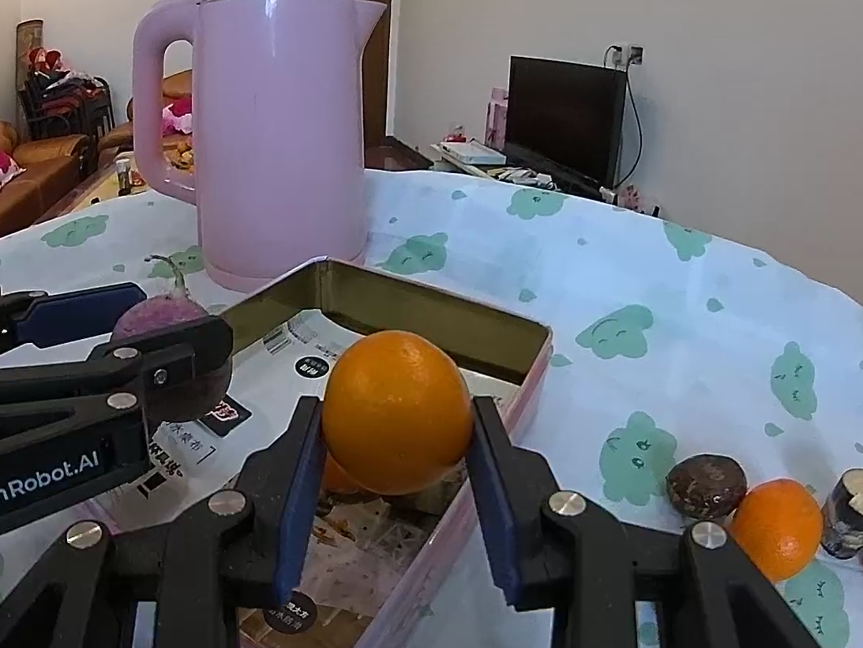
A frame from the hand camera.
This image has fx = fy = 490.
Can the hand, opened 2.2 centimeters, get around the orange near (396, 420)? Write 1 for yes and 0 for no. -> 0
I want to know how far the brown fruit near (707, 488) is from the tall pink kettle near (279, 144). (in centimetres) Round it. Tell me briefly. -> Just about 32 centimeters.
